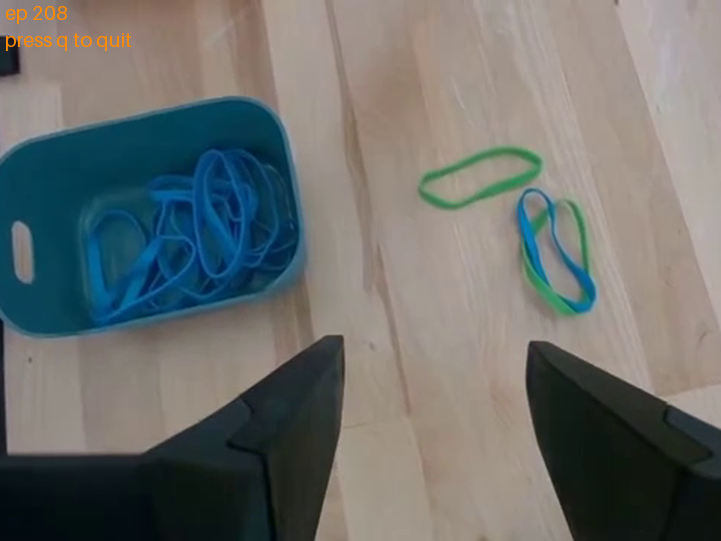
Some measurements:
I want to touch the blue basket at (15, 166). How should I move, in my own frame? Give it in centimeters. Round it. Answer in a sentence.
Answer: To bring the fingertips to the blue basket at (15, 166), the gripper must move 20 centimetres to the left, 2 centimetres up and 15 centimetres forward.
